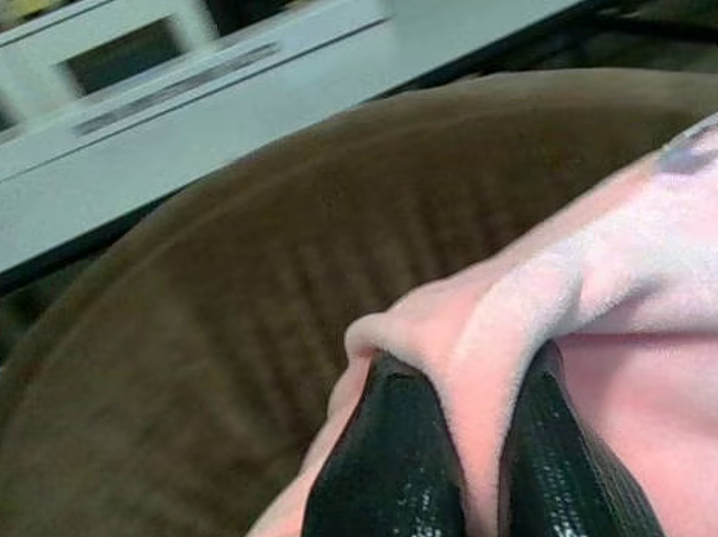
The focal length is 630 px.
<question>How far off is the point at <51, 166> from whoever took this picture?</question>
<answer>Approximately 0.963 metres.</answer>
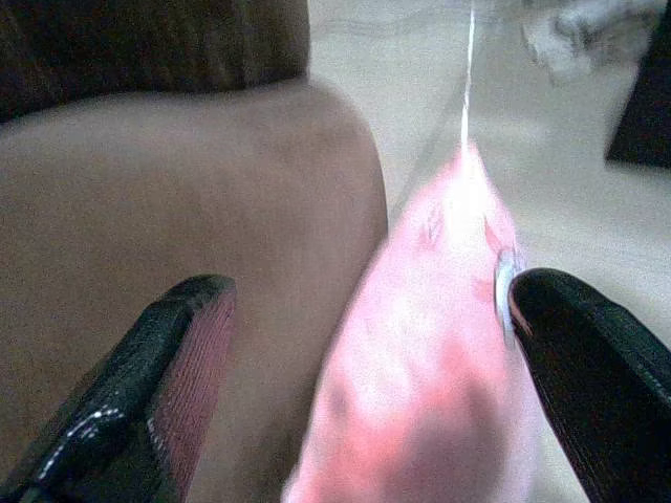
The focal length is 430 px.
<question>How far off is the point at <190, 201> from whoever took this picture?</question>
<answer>Approximately 0.312 metres.</answer>
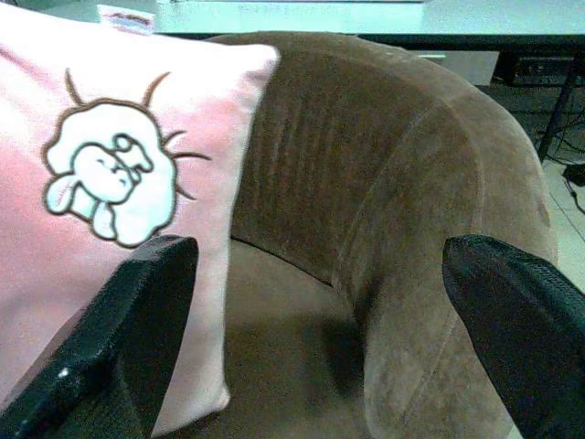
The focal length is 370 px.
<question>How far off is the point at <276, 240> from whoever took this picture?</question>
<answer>Approximately 0.661 metres.</answer>
